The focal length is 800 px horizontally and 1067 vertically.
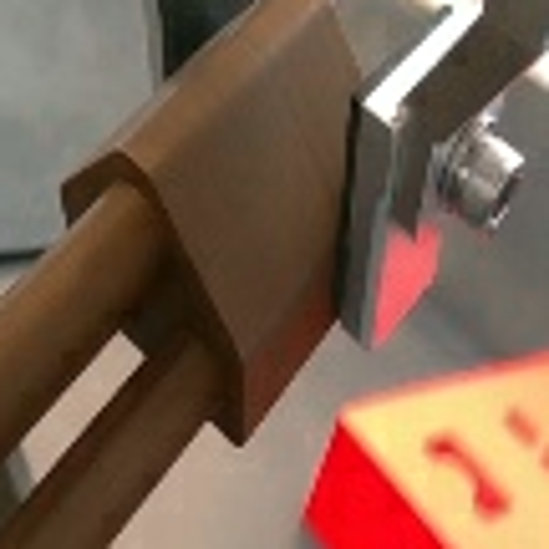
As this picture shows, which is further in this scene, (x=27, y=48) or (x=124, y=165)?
(x=27, y=48)

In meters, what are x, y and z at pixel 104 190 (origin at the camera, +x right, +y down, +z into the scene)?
(-0.024, -0.009, 0.112)

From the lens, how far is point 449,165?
0.111 m

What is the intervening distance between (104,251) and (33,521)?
28 mm

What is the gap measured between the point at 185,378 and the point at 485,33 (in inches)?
2.17

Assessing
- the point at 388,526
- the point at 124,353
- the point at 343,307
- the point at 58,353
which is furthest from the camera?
the point at 124,353

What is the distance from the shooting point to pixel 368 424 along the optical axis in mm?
364

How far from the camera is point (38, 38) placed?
0.479 meters

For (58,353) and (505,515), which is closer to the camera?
(58,353)

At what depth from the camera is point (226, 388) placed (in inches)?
4.52

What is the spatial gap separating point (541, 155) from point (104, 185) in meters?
0.511

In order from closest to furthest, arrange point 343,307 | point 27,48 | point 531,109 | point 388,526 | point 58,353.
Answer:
point 58,353, point 343,307, point 388,526, point 27,48, point 531,109

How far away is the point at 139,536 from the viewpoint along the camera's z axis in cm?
33.4

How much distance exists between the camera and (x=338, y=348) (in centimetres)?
51.5

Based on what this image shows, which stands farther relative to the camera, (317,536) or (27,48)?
(27,48)

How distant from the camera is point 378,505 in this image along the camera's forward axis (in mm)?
349

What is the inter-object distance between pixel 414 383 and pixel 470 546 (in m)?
0.197

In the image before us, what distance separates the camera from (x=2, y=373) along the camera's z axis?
94 mm

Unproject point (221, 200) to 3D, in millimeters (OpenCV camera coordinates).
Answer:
(-7, -7, 108)

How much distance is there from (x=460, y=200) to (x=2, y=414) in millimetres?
65

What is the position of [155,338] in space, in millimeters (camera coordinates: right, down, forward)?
(-18, 7, 120)

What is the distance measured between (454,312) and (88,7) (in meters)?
0.308

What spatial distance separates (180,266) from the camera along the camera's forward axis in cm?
10.8
